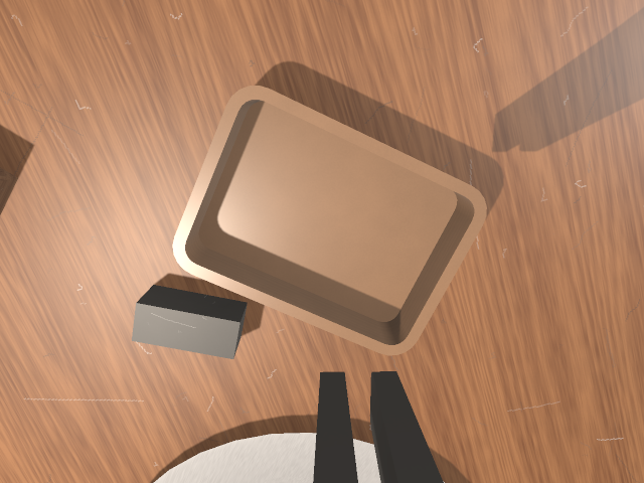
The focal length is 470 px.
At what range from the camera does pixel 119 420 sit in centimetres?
28.7

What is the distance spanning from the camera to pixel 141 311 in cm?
23.9

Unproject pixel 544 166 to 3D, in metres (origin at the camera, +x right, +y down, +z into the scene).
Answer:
(0.119, -0.040, 0.250)

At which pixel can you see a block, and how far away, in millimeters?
(189, 321), 241 millimeters

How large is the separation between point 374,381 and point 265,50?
18.4 centimetres

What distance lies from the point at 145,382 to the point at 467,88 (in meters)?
0.247

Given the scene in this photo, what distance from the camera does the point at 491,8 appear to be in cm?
23.0

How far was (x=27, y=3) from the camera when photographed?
226mm

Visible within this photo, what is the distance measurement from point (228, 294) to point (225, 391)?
0.208 ft

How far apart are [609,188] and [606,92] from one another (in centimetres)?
5.1

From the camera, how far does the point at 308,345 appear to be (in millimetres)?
275

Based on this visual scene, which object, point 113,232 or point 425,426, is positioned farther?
point 425,426

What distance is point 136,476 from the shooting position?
0.298 m

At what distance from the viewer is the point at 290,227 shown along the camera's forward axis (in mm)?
254

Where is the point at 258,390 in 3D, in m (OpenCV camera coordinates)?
(-0.039, 0.091, 0.283)

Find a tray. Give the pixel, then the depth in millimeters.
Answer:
(325, 222), 253 millimeters

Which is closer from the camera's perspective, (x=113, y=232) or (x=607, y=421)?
(x=113, y=232)

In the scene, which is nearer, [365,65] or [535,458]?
[365,65]

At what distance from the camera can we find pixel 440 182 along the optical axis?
0.723 ft
